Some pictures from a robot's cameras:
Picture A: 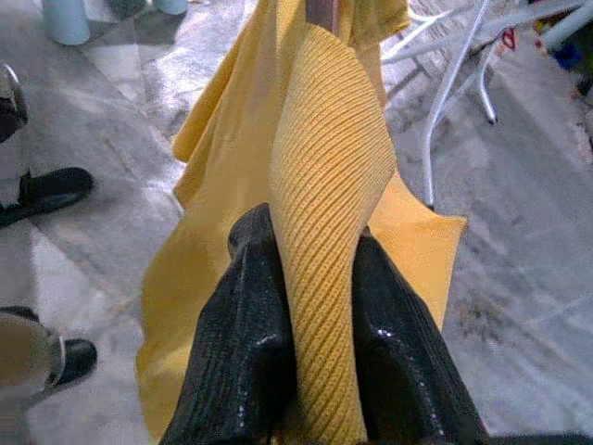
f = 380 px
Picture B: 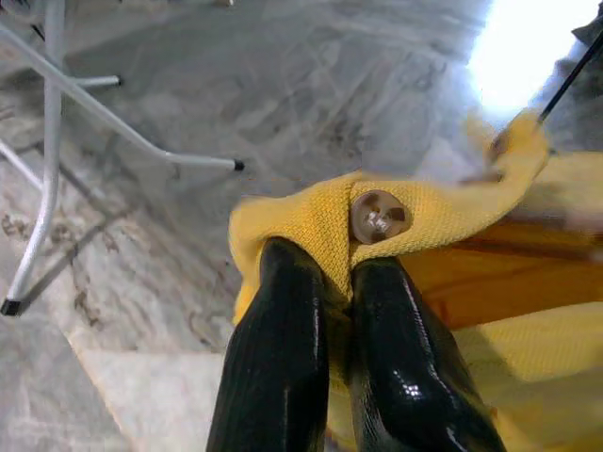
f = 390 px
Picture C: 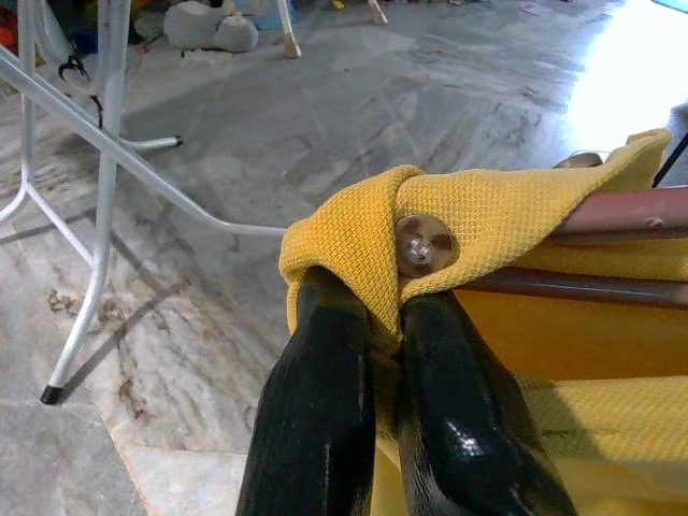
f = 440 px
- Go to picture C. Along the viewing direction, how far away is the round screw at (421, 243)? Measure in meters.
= 0.080
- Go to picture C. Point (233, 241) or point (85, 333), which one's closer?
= point (85, 333)
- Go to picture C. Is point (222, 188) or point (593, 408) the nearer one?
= point (593, 408)
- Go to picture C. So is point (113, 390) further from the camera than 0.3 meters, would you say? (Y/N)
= Y
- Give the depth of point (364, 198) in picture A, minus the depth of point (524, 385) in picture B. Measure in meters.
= -0.026
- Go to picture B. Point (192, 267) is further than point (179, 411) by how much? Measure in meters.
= 0.170
